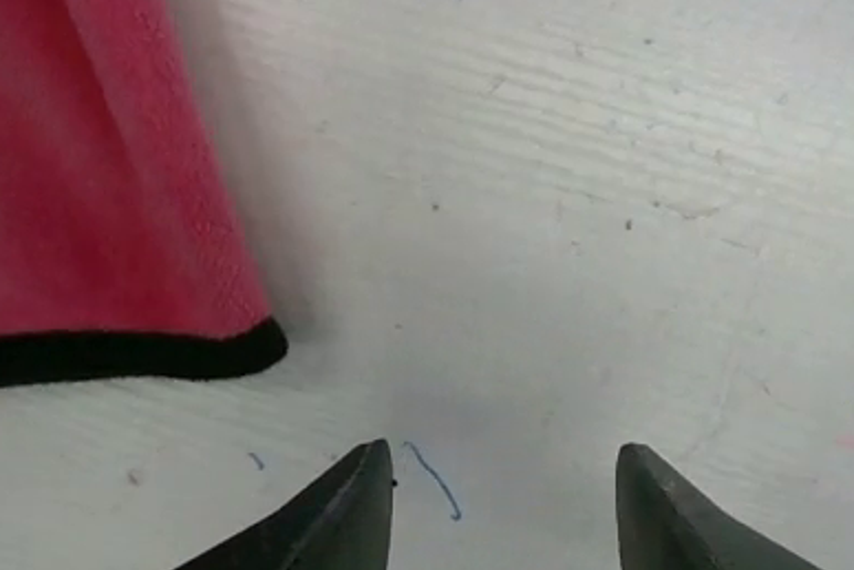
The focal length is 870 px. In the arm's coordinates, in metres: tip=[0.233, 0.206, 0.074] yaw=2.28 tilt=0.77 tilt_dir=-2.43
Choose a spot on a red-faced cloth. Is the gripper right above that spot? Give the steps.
Red-faced cloth: at (9, 213)
Spot straight below the gripper: (503, 406)
Gap right in the picture ≈ -0.111 m
Gap up in the picture ≈ 0.045 m
Picture right, in the arm's axes = (cos(yaw), sin(yaw)) = (cos(2.28), sin(2.28)) = (-0.651, 0.759)
Picture up, in the arm's axes = (-sin(yaw), cos(yaw)) = (-0.759, -0.651)
Move = gap right · picture right + gap up · picture up = -0.111 · (-0.651, 0.759) + 0.045 · (-0.759, -0.651) = (0.038, -0.114) m
Goal = tip + move = (0.233, 0.206) + (0.038, -0.114) = (0.271, 0.092) m
Length of the move = √(0.038² + (-0.114)²) = 0.120 m
Lined up (within 0.02 m)? 0.120 ≥ 0.02, so no
